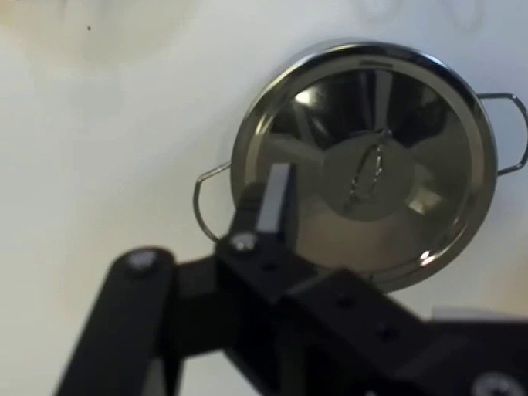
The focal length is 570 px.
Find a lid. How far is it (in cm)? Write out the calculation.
Pixel: (327, 111)
Endpoints: (255, 102), (487, 213)
Span in the image = sqrt((487 - 255)^2 + (213 - 102)^2) = 257 px
Actual span: about 10.2 cm
Depth = focal length * actual span / span in the image = 570 * 10.2 / 257 = 22.6 cm
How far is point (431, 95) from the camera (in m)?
0.215
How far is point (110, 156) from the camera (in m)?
0.271
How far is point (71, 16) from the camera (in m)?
0.254
